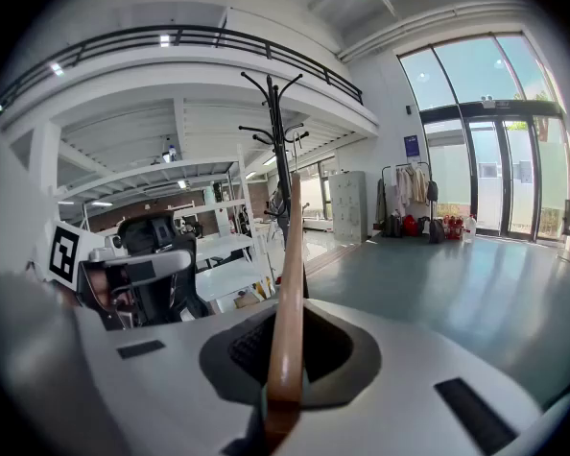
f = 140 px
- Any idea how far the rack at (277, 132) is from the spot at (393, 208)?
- 11.2 feet
